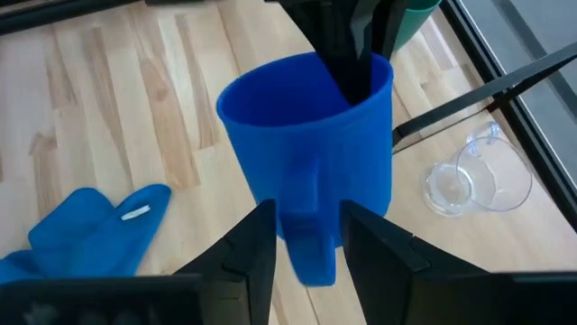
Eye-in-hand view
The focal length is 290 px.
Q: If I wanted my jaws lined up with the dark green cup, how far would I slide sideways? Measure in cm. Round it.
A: 15 centimetres right
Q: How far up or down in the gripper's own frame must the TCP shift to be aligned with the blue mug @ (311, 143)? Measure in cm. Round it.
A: 2 centimetres up
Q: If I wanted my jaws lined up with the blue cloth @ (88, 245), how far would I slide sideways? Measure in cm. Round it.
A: 25 centimetres left
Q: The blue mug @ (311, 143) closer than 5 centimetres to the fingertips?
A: yes
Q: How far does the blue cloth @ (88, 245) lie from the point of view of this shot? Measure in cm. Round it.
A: roughly 35 centimetres
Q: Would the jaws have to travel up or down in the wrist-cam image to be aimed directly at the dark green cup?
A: up
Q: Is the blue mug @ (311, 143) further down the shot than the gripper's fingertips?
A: no
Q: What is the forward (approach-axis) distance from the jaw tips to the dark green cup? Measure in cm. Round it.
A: roughly 33 centimetres
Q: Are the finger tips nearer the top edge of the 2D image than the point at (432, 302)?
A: yes
